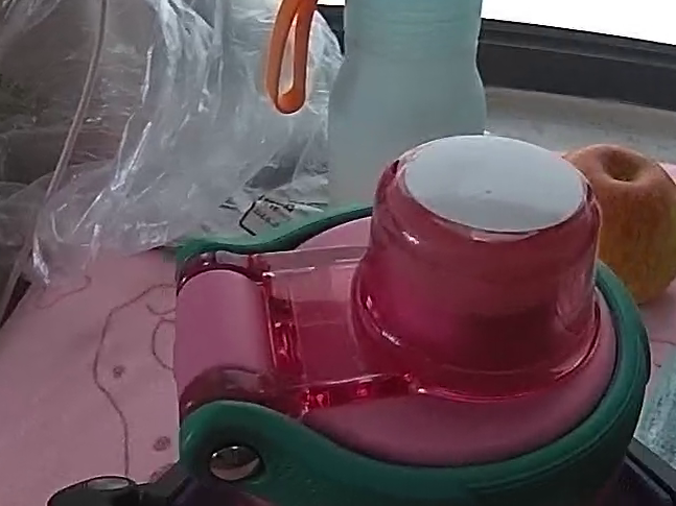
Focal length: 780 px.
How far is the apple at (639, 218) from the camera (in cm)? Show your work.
Physical span ≈ 7.3 cm
Endpoints: (614, 145), (664, 290)
Span in the image = sqrt((664 - 614)^2 + (290 - 145)^2) = 153 px
Distance from the camera = focal length * physical span / span in the image = 780 * 7.3 / 153 = 37.2 cm
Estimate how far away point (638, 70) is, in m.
0.539
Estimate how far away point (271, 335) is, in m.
0.105
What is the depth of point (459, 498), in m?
0.094
